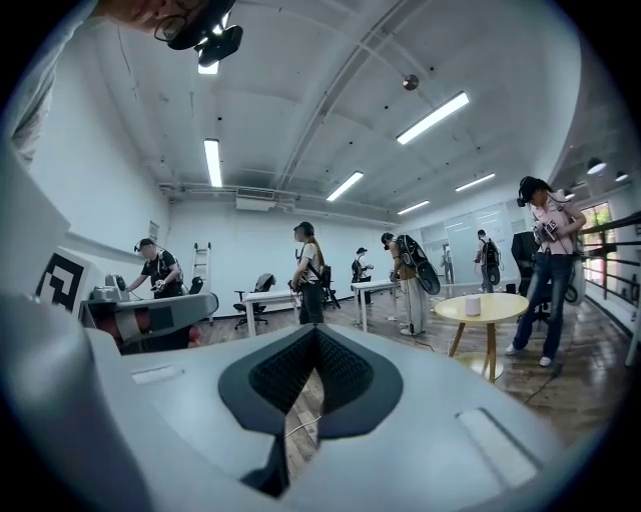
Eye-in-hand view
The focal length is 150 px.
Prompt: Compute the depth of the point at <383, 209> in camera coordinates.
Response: 5259 mm.

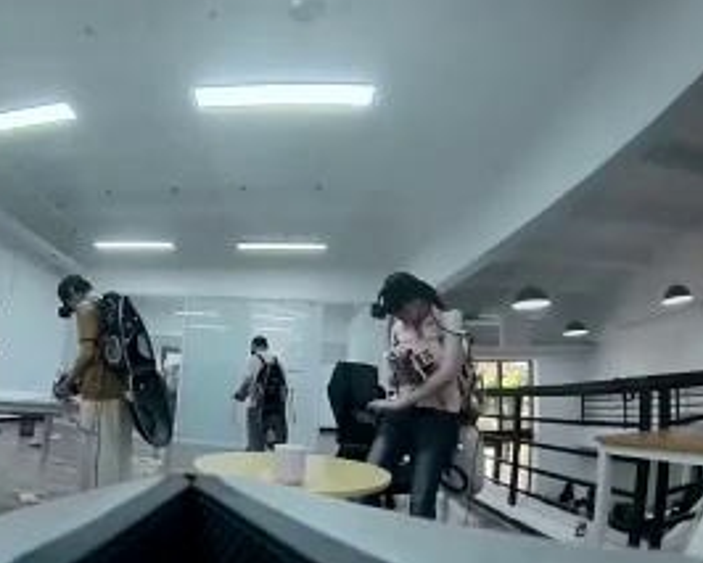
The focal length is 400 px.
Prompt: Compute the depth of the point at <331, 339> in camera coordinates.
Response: 6095 mm.

